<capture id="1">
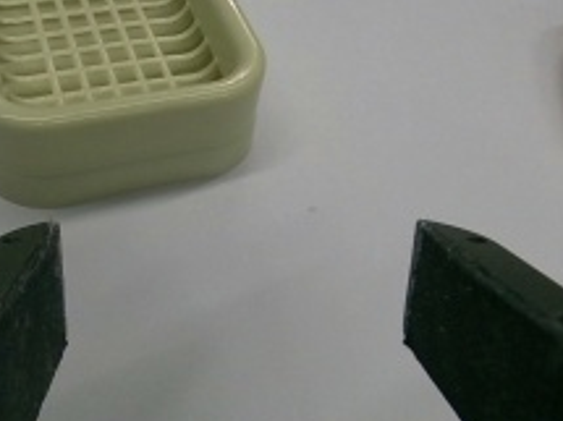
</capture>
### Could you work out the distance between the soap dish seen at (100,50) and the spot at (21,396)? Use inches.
Approximately 5.2 inches

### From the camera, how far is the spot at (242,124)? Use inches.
Approximately 6.6 inches

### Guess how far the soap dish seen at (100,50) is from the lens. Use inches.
Approximately 7.0 inches

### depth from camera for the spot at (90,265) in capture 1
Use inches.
Approximately 5.9 inches

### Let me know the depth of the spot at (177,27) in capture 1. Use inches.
Approximately 7.6 inches

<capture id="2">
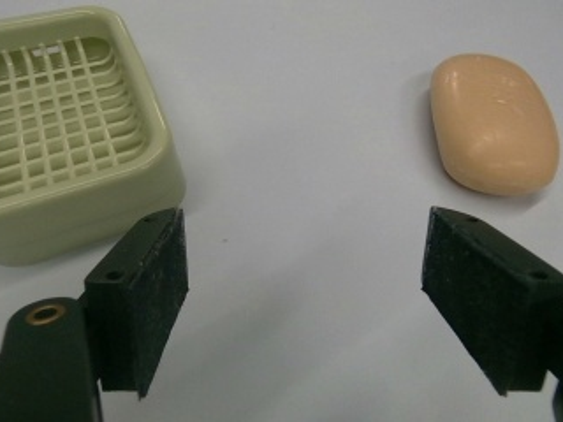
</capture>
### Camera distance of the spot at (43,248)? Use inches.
Approximately 5.7 inches

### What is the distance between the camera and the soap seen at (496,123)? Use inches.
Approximately 7.1 inches

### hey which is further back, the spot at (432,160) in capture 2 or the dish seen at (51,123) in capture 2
The spot at (432,160) in capture 2

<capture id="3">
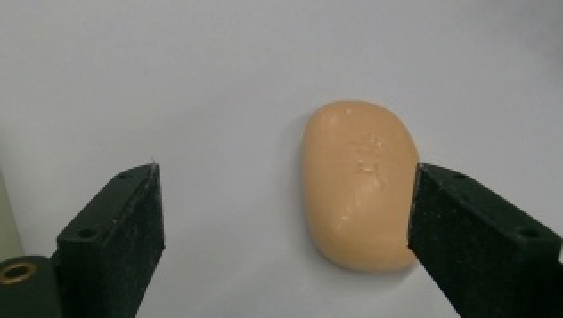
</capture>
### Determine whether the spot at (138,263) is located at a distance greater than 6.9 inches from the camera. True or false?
False

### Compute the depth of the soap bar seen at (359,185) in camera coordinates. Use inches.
Approximately 6.9 inches

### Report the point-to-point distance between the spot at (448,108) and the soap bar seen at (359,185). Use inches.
Approximately 4.1 inches

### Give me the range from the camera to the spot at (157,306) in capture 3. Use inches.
Approximately 6.1 inches

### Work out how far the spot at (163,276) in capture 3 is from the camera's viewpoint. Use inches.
Approximately 6.4 inches

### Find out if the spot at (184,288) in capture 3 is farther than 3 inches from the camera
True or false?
True

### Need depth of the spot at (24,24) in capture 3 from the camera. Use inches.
Approximately 9.7 inches

